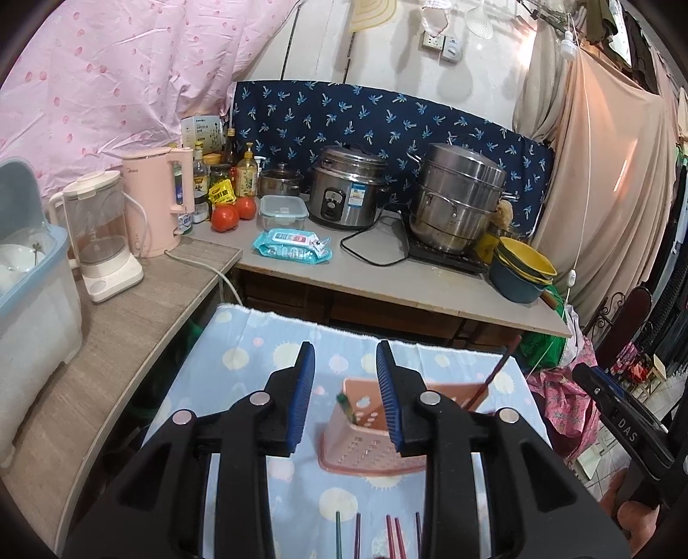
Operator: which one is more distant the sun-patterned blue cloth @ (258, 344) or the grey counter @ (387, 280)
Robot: the grey counter
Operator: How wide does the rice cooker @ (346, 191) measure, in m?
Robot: 0.238 m
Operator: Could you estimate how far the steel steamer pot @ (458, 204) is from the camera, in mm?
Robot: 698 mm
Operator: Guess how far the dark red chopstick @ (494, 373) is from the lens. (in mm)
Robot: 276 mm
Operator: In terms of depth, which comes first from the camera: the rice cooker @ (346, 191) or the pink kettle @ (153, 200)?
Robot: the pink kettle
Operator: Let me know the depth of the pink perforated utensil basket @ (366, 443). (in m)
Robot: 0.225 m
